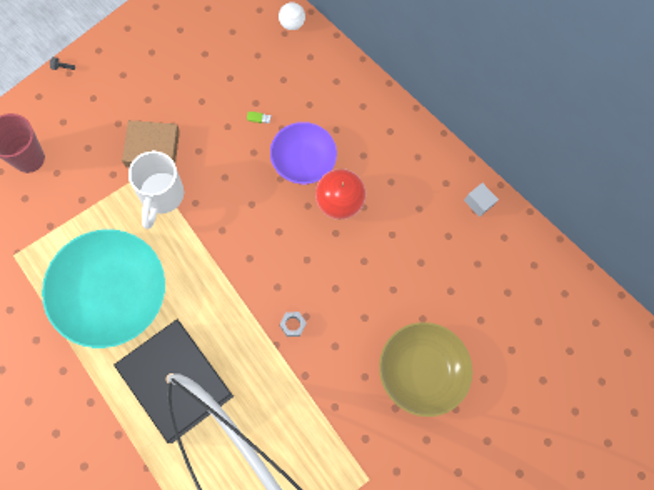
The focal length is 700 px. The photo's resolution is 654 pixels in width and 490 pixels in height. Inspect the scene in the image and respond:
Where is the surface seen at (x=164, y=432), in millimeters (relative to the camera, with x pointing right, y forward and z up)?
(-208, 889, -240)

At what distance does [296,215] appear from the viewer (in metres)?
1.04

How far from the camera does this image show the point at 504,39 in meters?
0.84

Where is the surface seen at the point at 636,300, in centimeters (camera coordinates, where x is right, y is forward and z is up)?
(45.0, 103.2, -8.1)

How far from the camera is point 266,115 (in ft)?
3.52

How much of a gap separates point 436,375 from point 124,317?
444mm

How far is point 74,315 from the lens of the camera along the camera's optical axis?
0.96 metres

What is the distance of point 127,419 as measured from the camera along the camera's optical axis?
36.93 inches

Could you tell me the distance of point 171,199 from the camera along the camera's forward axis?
3.233ft

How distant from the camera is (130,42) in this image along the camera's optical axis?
1.10m

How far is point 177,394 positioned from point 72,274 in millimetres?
239

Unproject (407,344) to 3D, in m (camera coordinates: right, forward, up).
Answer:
(0.114, 0.986, -0.139)

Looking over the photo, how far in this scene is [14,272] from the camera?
3.237 feet

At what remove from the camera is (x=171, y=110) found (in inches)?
42.21
